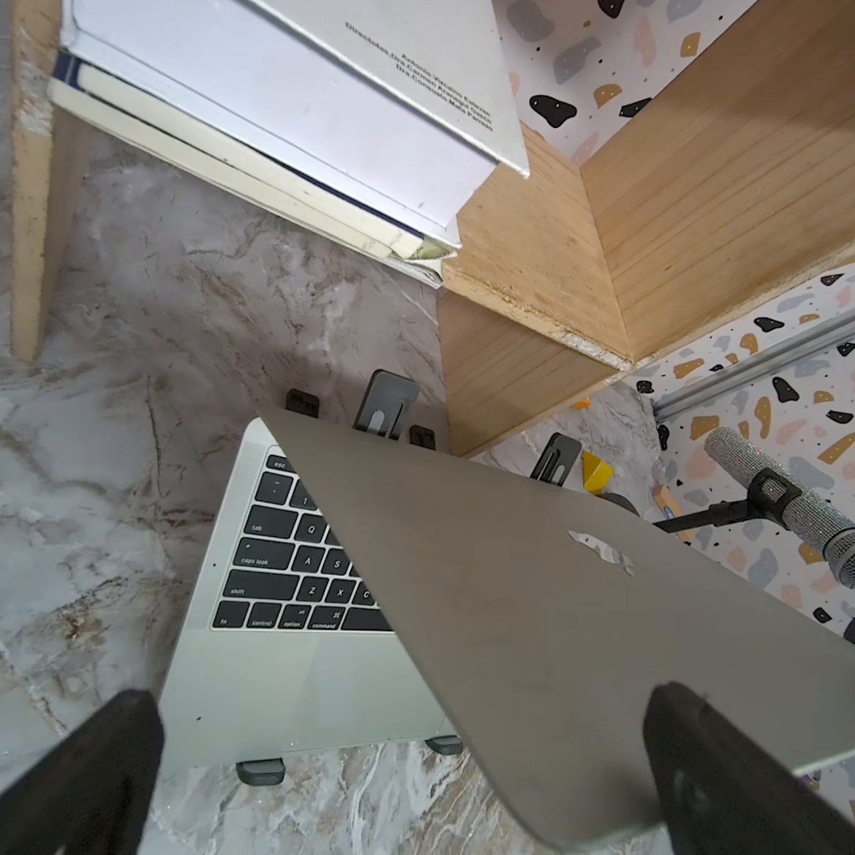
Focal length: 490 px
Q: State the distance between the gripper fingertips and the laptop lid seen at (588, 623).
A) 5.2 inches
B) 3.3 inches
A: B)
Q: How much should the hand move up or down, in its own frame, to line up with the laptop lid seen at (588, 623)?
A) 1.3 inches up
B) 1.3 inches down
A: B)
